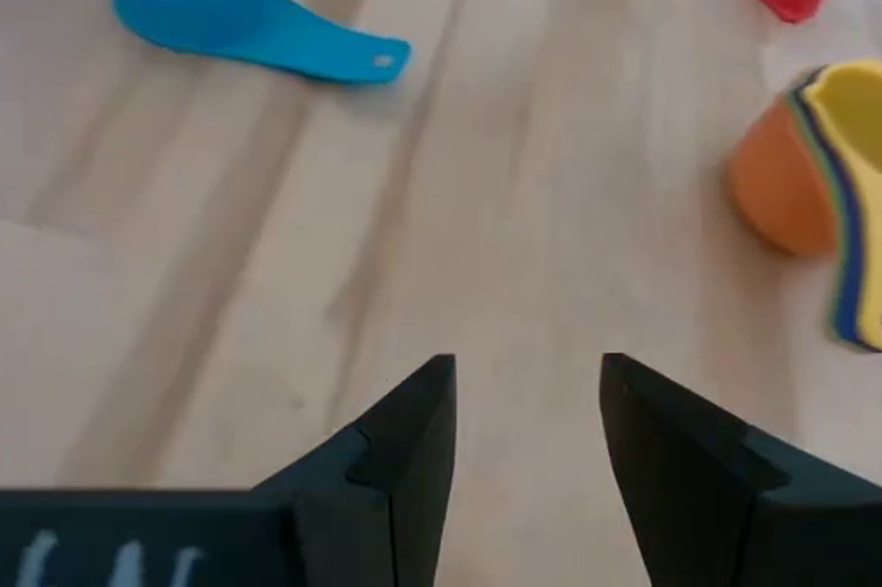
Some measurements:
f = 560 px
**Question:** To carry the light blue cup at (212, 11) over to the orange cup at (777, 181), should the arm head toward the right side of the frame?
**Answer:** yes

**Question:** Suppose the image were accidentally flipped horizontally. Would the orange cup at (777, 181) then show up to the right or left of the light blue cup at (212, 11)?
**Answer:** left

